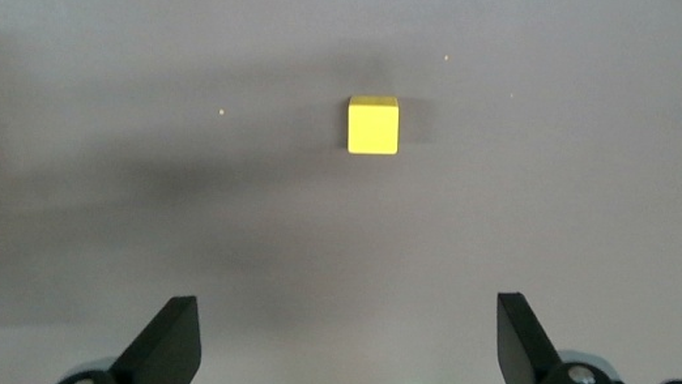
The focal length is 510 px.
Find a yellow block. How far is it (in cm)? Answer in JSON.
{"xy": [373, 126], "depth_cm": 50.8}
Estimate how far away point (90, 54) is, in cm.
53.2
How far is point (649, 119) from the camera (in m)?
0.550
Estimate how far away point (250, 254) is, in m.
0.594
